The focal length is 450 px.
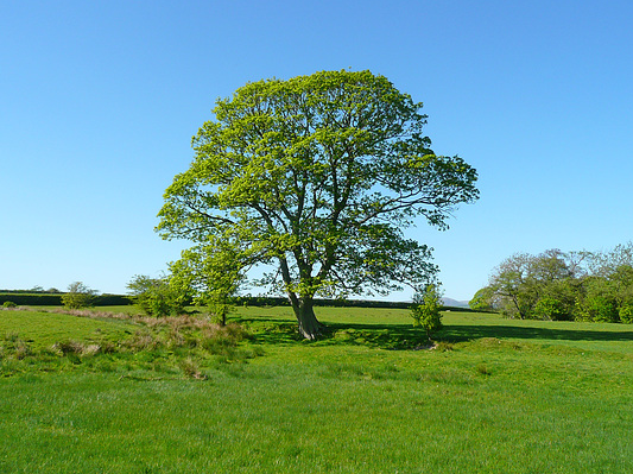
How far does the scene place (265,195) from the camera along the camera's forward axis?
29506mm

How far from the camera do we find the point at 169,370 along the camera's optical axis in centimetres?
1939

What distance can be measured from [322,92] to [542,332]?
2563 centimetres

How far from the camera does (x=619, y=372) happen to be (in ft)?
62.6

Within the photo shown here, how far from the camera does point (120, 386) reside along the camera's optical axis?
1547cm

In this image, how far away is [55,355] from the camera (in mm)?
21083

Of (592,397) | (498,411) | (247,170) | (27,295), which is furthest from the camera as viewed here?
(27,295)

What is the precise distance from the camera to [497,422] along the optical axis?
11657mm

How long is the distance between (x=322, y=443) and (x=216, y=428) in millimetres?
2562

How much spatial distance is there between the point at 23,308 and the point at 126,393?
3849 centimetres

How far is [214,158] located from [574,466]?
91.2 feet

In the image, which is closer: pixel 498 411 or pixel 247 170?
pixel 498 411

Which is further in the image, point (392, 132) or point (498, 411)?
point (392, 132)

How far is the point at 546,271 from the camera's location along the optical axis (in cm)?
8010

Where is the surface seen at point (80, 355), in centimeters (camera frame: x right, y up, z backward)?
(-1151, -576, -2137)

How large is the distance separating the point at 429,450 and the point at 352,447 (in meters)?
1.53

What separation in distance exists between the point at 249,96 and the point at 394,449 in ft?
94.4

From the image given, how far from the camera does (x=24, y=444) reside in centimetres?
844

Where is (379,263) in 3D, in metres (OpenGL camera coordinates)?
(3.97, -1.63, -28.79)

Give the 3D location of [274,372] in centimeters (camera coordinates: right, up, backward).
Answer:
(-181, -580, -1933)

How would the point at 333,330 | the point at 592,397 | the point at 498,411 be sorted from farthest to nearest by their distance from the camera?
the point at 333,330, the point at 592,397, the point at 498,411

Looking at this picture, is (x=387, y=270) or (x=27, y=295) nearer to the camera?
(x=387, y=270)

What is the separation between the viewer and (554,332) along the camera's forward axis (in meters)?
37.2
